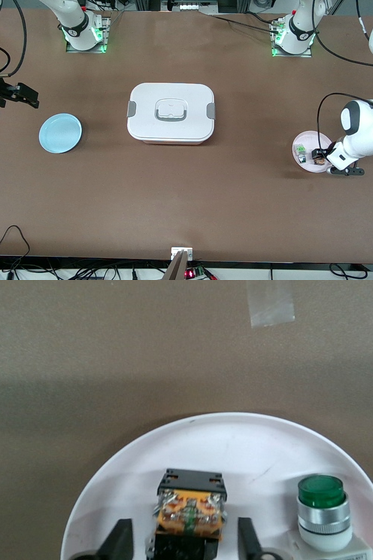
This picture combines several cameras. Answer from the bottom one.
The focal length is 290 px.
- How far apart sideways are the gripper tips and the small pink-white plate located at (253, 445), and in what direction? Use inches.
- Right by 1.5 in
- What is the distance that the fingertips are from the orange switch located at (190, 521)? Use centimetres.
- 2.5 cm
